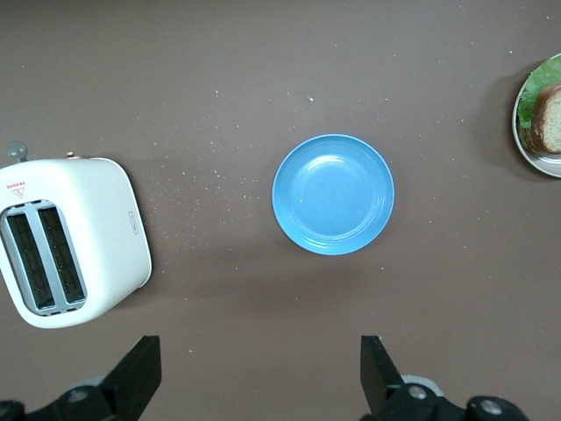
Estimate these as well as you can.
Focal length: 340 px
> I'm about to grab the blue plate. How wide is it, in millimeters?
Roughly 196mm.
